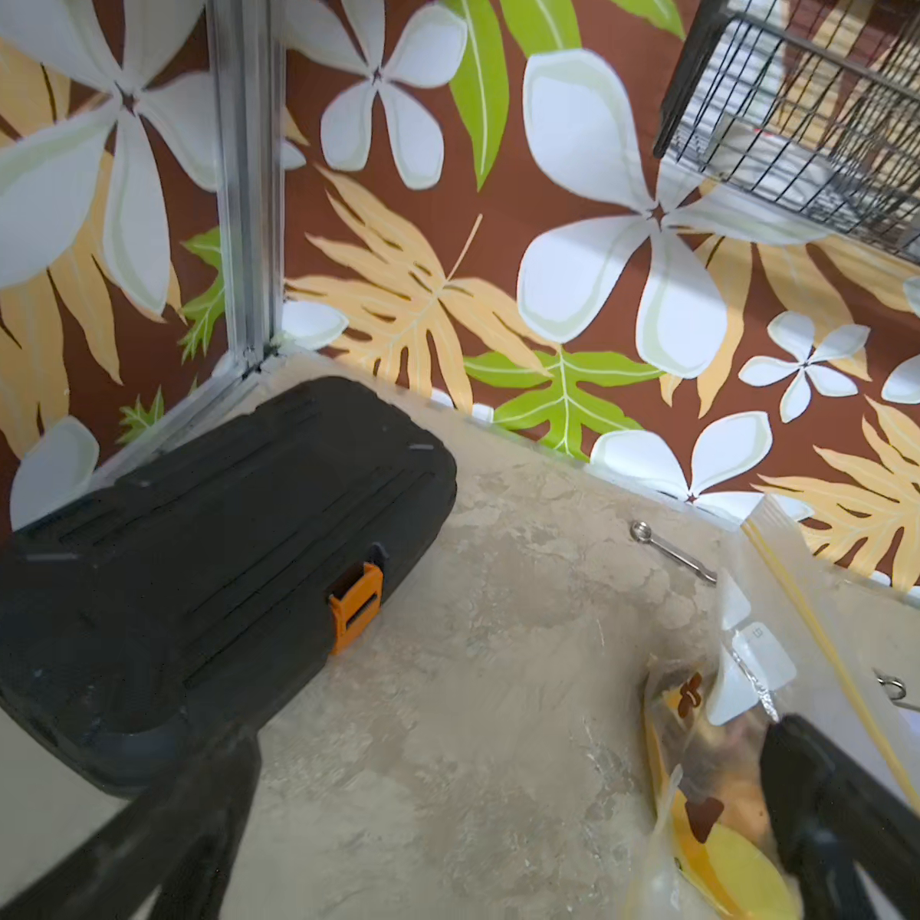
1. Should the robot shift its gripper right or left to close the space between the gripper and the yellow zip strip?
right
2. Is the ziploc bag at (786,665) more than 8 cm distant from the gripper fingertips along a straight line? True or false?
true
